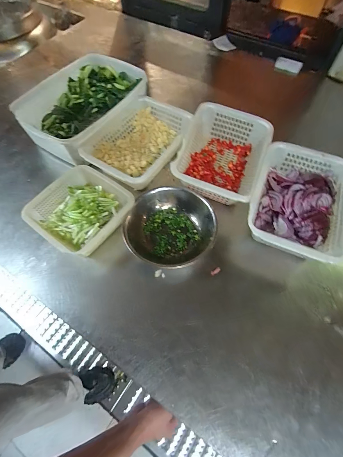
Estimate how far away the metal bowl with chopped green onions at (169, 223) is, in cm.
47.9
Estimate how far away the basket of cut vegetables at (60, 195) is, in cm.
48.9
